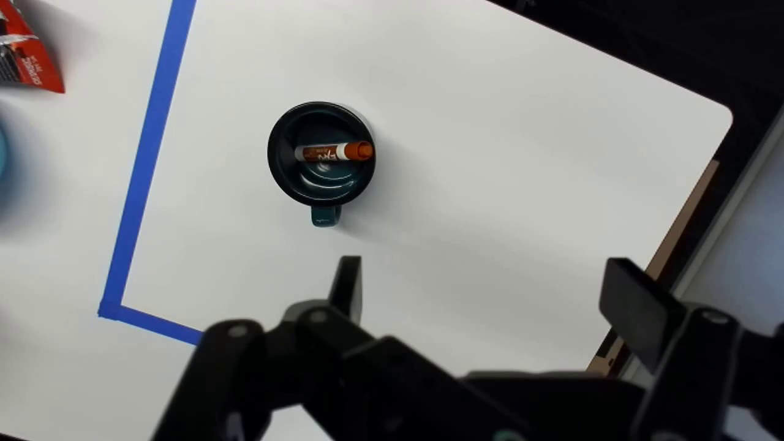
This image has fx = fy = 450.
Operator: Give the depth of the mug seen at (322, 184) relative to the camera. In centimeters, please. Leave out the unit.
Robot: 49.9
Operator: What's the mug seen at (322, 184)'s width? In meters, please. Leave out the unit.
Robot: 0.105
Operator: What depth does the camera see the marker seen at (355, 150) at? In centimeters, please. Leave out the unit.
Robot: 41.6
